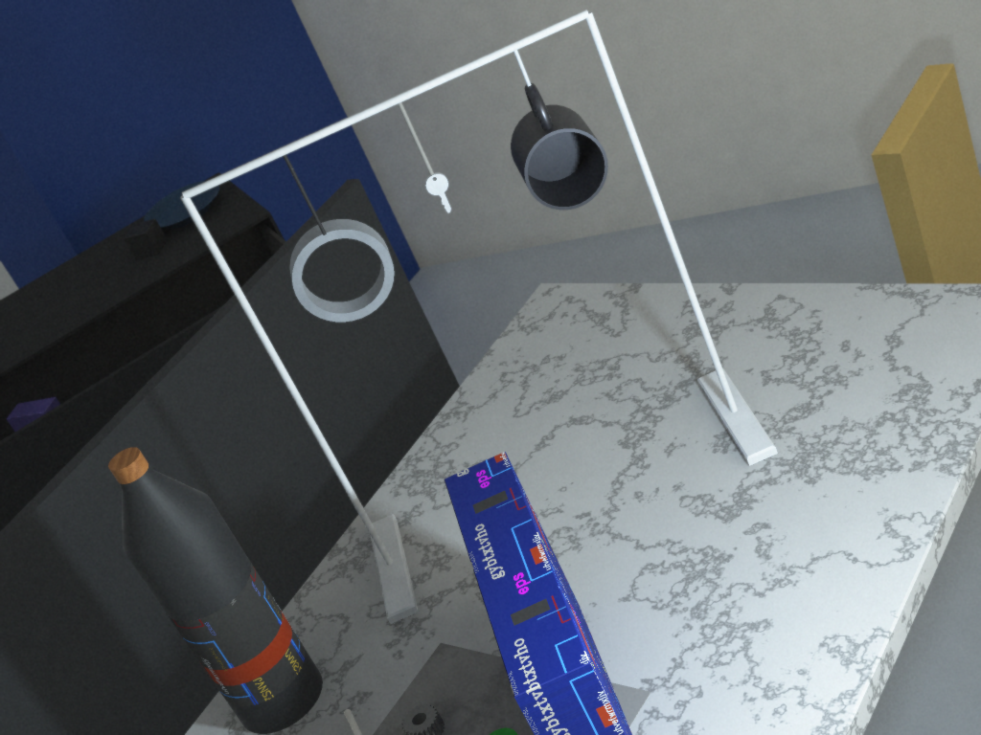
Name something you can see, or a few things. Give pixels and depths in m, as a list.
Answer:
- box (532,607): 1.131 m

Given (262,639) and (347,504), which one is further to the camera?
(347,504)

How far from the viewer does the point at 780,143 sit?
11.530ft

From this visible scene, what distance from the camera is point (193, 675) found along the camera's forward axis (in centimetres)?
178.4

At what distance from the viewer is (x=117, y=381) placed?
2538 millimetres

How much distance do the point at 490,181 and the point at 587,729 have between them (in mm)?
2804

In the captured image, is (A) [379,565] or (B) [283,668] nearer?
(B) [283,668]

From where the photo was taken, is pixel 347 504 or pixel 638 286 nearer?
pixel 638 286

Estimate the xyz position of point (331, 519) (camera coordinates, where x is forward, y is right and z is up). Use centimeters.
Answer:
(196.2, -20.6, -19.7)

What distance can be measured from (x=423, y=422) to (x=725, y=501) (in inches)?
28.72

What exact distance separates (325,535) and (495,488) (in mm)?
729

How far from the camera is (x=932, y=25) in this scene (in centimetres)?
324.1

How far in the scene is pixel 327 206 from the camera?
1.948 metres

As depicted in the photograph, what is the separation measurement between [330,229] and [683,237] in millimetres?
2369

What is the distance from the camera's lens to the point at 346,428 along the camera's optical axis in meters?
1.978

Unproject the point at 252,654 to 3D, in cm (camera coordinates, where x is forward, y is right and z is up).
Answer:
(137.6, -21.7, -26.1)

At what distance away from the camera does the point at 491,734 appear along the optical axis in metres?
1.151

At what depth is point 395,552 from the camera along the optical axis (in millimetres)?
1558
